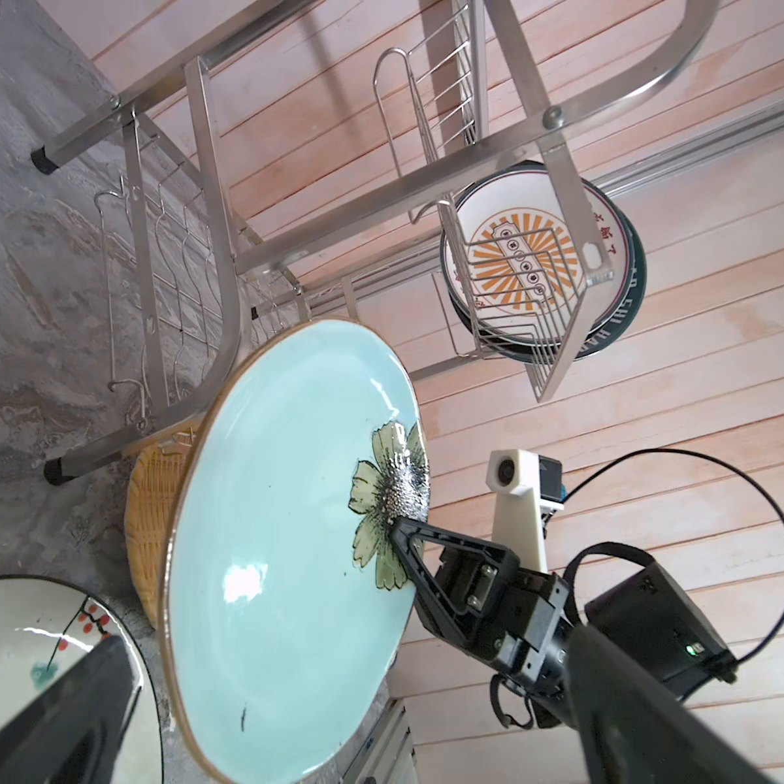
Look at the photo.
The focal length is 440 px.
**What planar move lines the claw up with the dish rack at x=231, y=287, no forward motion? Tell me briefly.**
Shift 2.4 inches left and 1.3 inches up.

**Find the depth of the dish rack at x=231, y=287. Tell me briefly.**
Roughly 9.6 inches from the viewpoint.

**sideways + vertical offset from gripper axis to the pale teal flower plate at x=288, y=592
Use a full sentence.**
It's 1.0 inches left and 3.1 inches down in the gripper's frame.

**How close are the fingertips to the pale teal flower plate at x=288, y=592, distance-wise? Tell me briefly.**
roughly 4.7 inches

